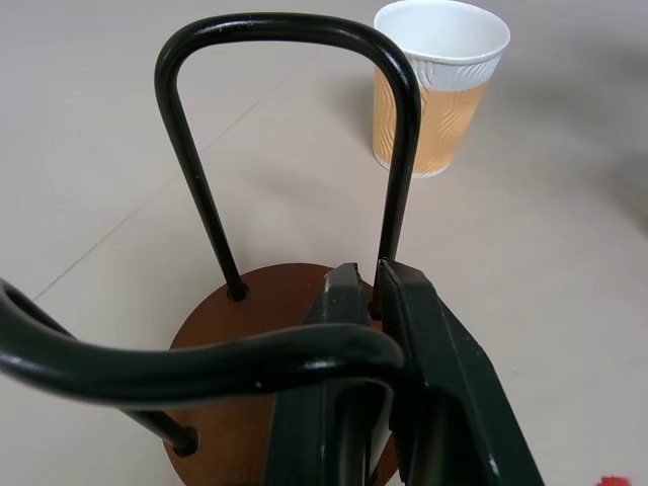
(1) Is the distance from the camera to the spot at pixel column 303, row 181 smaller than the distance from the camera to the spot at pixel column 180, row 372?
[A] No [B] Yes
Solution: [A] No
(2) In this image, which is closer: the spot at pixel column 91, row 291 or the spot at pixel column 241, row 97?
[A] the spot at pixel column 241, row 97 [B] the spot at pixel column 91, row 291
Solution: [B] the spot at pixel column 91, row 291
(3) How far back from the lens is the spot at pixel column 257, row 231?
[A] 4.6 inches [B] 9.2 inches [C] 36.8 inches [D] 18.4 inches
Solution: [B] 9.2 inches
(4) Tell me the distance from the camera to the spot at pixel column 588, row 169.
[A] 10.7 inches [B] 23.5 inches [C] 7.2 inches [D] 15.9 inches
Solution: [A] 10.7 inches
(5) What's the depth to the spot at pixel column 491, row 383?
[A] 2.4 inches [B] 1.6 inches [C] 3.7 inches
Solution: [A] 2.4 inches
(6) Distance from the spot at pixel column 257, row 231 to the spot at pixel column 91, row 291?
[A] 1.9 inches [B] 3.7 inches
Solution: [B] 3.7 inches
